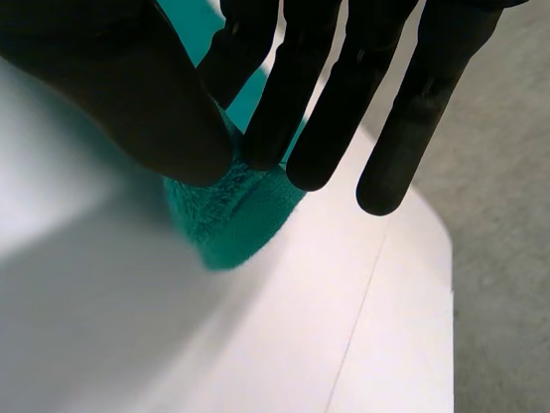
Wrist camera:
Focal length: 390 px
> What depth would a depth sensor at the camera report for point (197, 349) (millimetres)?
211
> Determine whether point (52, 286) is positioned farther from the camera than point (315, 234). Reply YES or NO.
NO.
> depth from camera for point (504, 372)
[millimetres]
726
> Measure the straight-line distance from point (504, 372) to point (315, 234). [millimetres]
602
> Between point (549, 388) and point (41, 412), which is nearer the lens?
point (41, 412)
